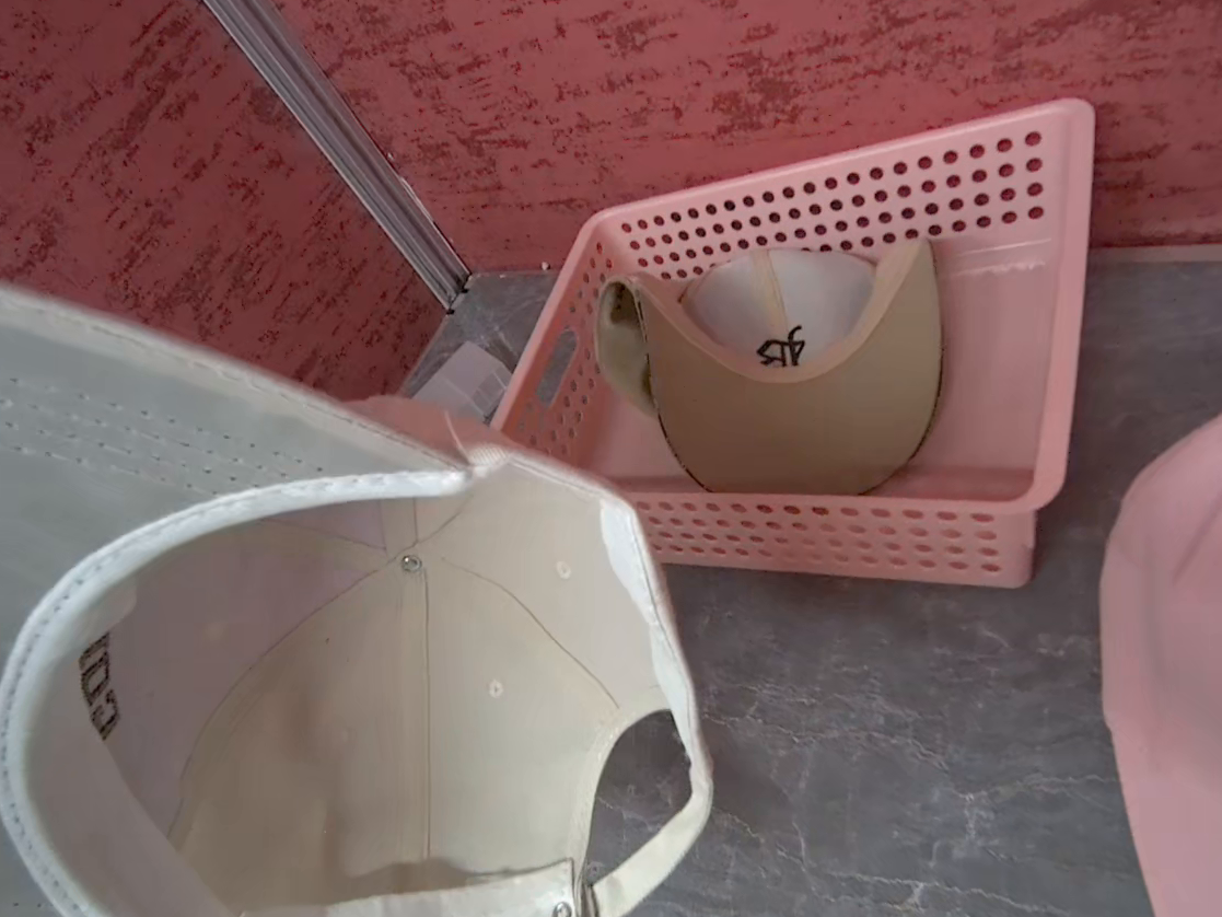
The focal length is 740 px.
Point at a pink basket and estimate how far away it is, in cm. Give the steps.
Location: (988, 184)
Endpoints: (773, 569), (802, 163)
Span in pixels = √((802 − 773)² + (569 − 163)²) = 407 px
Physical span ≈ 26.1 cm
Distance from the camera = focal length × physical span ÷ span in pixels = 740 × 26.1 ÷ 407 = 47.5 cm
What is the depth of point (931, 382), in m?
0.416
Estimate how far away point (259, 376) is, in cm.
13.5
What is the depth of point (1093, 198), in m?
0.451
